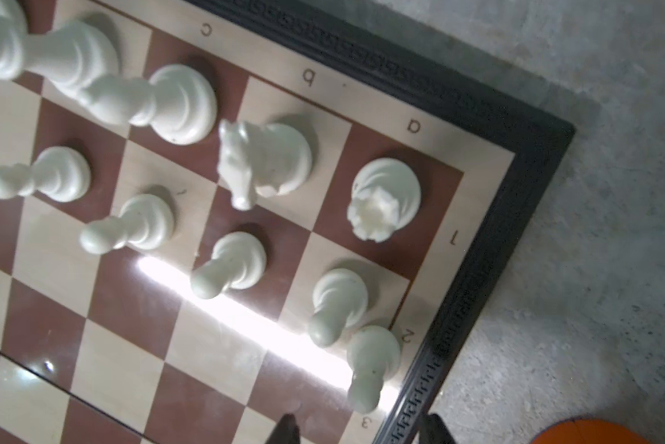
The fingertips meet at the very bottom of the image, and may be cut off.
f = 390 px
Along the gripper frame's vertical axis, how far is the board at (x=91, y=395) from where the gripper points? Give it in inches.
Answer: down 1.2 inches
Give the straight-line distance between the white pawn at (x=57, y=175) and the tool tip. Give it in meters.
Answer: 0.108 meters
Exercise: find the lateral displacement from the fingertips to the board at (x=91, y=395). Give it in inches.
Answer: left 3.7 inches
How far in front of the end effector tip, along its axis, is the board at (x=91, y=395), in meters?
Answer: 0.037 meters
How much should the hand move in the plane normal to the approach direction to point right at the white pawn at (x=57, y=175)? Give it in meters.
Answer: left 0.087 meters; up 0.046 meters
